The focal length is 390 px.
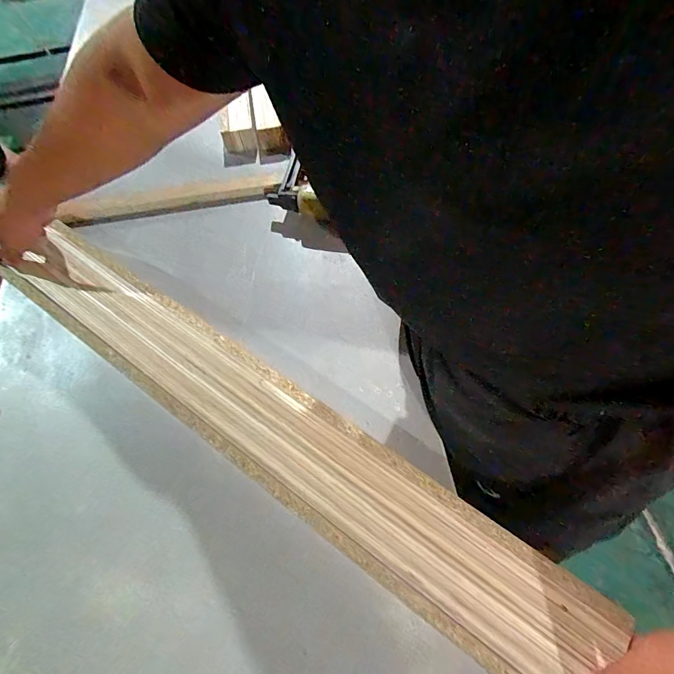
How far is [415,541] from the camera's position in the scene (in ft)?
1.242

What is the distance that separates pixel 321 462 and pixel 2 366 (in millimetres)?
471

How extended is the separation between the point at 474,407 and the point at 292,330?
0.961 ft

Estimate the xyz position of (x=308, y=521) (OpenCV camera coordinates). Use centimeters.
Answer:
(-2.9, 19.2, 39.7)

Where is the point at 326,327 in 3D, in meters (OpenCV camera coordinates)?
(-0.014, -0.013, 0.576)

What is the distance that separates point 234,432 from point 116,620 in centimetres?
21.6

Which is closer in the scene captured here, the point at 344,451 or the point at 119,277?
the point at 344,451

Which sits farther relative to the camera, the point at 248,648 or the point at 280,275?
the point at 280,275

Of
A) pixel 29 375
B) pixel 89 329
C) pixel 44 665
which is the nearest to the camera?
pixel 44 665

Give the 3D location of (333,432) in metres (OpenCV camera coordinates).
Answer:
(-0.003, 0.108, 0.437)

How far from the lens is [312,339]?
570mm

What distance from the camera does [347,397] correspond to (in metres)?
0.505

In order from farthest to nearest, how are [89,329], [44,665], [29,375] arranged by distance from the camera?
[29,375] > [89,329] > [44,665]

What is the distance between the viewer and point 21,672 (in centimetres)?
37.7

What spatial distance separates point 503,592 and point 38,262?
2.339 ft

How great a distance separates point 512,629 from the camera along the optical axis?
1.106 ft

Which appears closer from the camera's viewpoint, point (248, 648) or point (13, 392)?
point (248, 648)

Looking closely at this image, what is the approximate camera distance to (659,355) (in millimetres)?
289

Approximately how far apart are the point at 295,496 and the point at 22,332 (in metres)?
0.493

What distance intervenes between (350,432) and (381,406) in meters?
0.072

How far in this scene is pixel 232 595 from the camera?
409 mm

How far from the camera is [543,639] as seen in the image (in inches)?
13.02

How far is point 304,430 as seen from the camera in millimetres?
443
